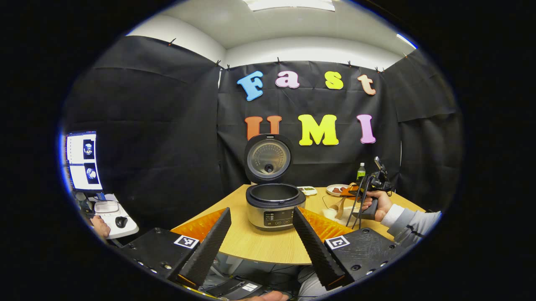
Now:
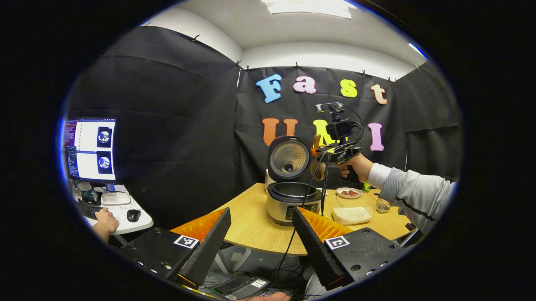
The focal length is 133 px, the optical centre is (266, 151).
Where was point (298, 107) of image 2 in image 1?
[281, 103]
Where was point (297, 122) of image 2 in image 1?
[281, 118]
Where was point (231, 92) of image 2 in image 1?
[212, 93]
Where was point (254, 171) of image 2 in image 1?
[240, 172]
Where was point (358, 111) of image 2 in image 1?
[345, 103]
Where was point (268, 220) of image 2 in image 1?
[249, 226]
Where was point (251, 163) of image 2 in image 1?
[236, 165]
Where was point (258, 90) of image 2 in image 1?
[240, 88]
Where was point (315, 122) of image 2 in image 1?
[300, 117]
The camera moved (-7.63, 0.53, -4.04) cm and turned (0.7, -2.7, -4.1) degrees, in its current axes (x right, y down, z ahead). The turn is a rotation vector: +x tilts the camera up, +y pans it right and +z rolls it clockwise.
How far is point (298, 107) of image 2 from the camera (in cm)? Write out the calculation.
In image 1: (281, 103)
Lens distortion: too large to triangulate
Depth ≈ 113.7 cm
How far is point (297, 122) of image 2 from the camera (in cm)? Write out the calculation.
In image 1: (281, 118)
Lens distortion: small
Corrected for the turn = (281, 118) rotated by (-0.7, 2.7, 4.1) degrees = (290, 121)
Shift in x = 290 − 297 = -7 px, too small to triangulate
Depth ≈ 113.2 cm
